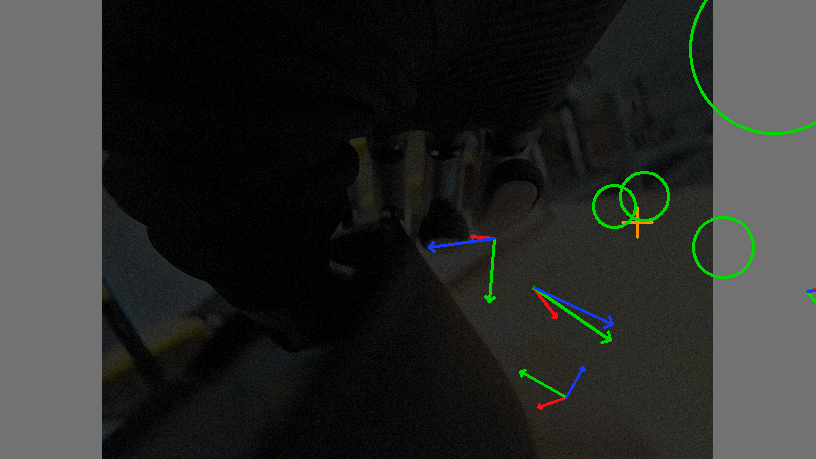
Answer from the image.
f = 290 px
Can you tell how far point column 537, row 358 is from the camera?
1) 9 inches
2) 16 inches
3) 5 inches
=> 3
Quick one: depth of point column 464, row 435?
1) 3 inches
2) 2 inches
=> 1
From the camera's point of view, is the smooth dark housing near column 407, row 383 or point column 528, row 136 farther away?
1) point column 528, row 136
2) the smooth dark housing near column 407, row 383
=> 1
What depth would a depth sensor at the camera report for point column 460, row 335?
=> 4 inches
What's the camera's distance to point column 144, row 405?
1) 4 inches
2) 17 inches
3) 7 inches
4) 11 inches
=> 1
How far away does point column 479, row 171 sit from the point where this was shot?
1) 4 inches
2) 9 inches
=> 1
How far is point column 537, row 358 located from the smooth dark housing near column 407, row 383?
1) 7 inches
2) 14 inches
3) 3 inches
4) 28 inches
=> 3
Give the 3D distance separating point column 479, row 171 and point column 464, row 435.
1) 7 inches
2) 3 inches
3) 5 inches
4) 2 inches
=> 2
